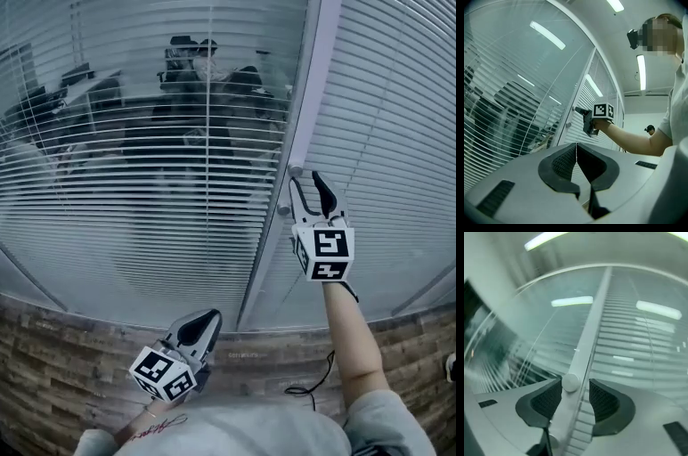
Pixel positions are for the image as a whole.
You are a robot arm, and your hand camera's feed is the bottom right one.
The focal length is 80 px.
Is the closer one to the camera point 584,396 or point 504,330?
point 584,396

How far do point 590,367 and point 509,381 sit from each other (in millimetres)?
274

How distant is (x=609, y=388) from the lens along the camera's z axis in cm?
7.4

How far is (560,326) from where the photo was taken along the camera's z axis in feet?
0.850

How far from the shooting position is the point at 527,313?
0.382 meters

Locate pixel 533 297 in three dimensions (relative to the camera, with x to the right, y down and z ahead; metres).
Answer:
(-0.344, -0.382, 0.513)

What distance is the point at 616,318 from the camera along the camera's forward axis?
21.3 cm

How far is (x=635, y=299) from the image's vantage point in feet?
0.802

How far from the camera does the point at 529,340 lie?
26.4cm

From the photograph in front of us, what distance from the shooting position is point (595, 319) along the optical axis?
0.630ft

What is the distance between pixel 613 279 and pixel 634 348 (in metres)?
0.502

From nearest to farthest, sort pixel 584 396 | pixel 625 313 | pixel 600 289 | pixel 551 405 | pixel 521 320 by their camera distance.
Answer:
pixel 551 405, pixel 584 396, pixel 625 313, pixel 600 289, pixel 521 320

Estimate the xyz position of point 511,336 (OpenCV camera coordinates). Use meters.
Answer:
(-0.322, -0.032, 0.311)

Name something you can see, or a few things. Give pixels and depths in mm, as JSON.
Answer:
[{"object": "round knob", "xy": [570, 382], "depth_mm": 119}]

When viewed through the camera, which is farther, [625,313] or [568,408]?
[625,313]

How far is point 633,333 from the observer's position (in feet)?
0.573

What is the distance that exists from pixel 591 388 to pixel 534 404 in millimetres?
77

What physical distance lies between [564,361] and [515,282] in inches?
121.13
